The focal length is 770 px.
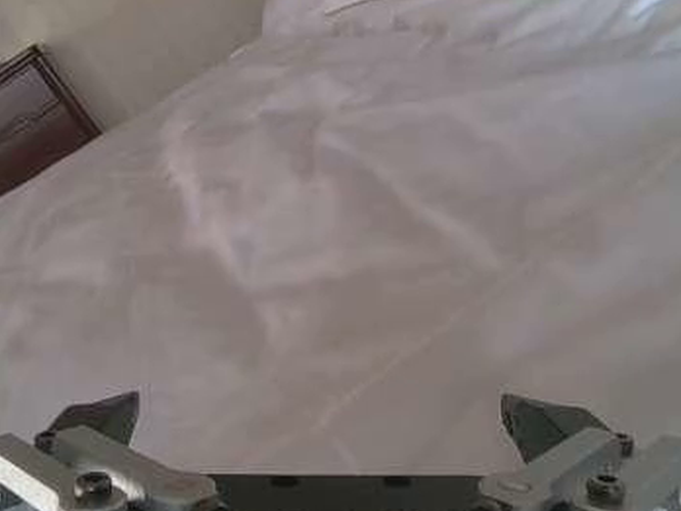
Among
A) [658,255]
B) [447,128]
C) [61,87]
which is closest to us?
[658,255]

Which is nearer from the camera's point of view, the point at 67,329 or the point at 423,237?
the point at 423,237

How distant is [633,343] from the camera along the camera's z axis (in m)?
0.233

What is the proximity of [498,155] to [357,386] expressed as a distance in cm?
16.2

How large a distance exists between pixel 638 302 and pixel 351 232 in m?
0.200

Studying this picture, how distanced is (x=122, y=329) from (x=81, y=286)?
138 millimetres

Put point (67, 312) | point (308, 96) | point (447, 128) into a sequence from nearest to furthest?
point (447, 128), point (67, 312), point (308, 96)

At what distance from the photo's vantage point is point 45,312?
59.9 cm

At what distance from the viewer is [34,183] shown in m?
1.335

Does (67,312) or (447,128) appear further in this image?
(67,312)

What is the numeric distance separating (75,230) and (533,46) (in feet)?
1.609

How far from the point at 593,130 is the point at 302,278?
0.165 metres

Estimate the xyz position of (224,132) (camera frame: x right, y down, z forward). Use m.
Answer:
(-0.111, -0.117, 0.718)

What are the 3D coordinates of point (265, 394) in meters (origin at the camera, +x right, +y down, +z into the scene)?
(-0.034, 0.062, 0.344)

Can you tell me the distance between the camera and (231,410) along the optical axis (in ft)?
1.145

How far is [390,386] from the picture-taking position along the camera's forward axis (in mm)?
297

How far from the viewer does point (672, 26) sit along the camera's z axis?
1.393 ft

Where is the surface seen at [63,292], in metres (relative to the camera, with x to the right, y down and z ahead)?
(-0.227, 0.031, 0.615)

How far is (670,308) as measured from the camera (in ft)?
0.773

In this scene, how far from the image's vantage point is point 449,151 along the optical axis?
0.439m

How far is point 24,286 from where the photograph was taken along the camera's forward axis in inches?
27.60

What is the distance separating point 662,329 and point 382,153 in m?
0.273

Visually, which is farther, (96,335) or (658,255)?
(96,335)
